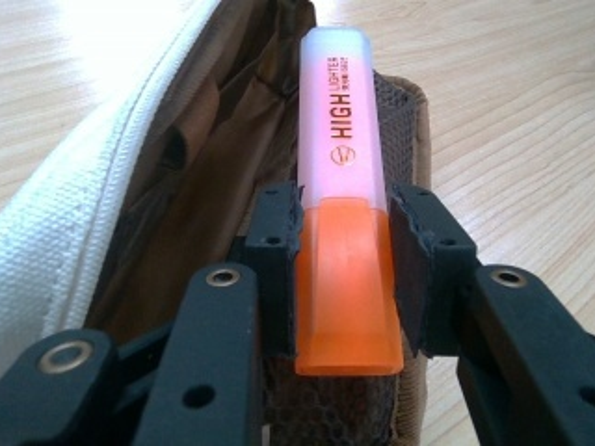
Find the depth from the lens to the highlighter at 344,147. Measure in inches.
4.0in
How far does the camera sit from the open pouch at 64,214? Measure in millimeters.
73mm
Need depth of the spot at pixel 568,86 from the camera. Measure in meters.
0.302m
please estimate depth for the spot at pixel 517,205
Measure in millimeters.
221mm
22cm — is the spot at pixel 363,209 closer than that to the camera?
yes
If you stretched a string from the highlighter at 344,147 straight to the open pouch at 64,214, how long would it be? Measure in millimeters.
63mm
